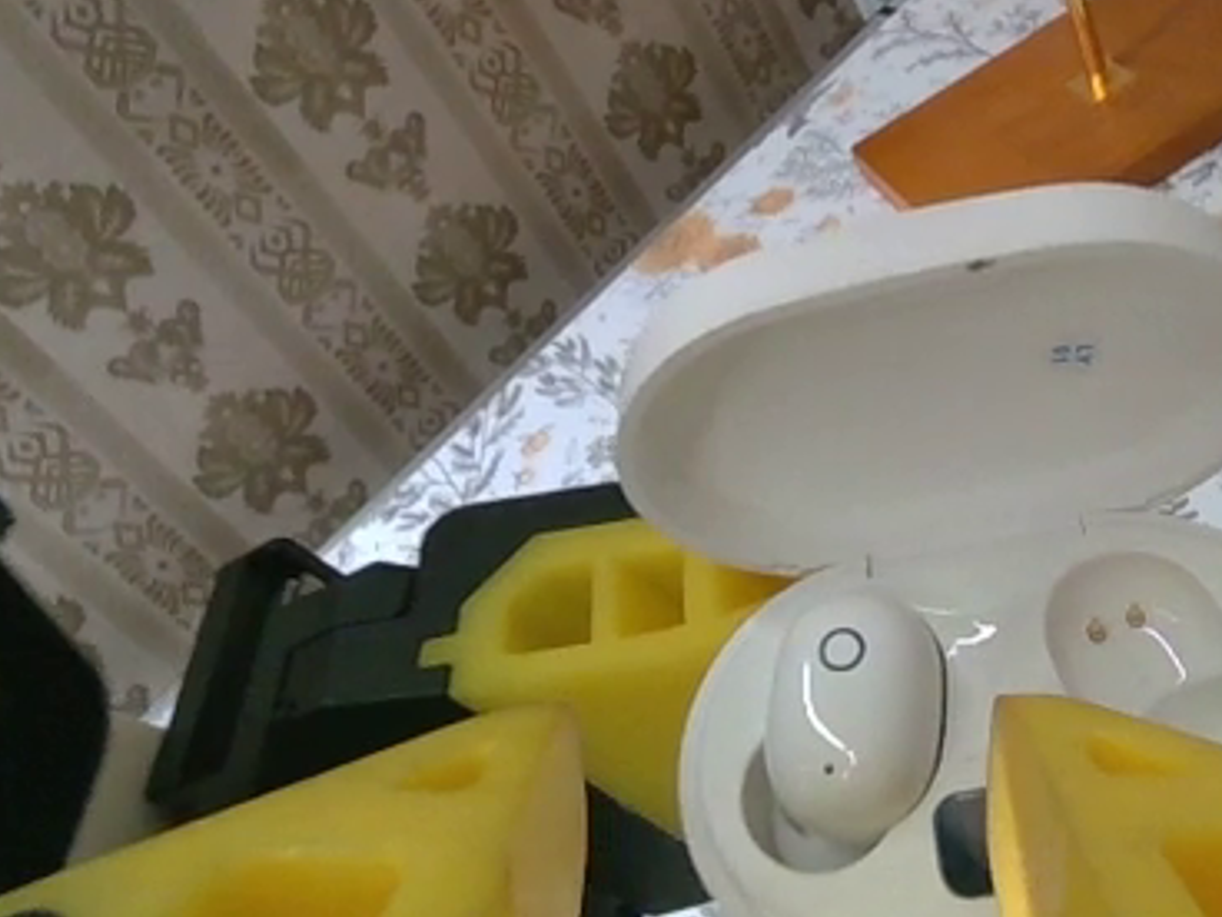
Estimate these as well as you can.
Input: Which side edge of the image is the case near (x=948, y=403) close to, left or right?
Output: right
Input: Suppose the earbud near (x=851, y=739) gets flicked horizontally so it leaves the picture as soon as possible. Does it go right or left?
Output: right
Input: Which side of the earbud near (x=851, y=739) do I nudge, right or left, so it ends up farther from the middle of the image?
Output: left
